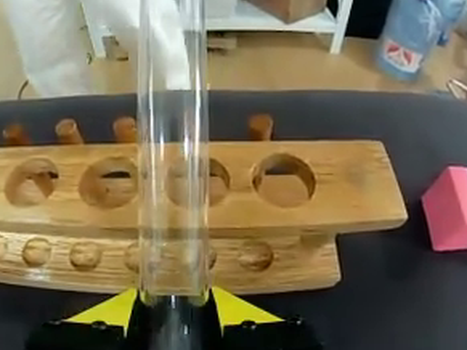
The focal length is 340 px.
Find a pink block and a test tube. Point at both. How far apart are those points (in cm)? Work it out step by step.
Pink block: at (453, 207), depth ≈ 15.6 cm
Test tube: at (170, 36), depth ≈ 9.3 cm
Difference across the image ≈ 17.7 cm
Depth difference = 15.6 - 9.3 = 6.3 cm
Straight-line distance = √(difference across the image² + depth difference²) = √(17.7² + 6.3²) = 18.8 cm
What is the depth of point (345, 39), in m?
1.54
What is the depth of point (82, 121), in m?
0.24
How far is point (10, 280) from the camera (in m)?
0.17
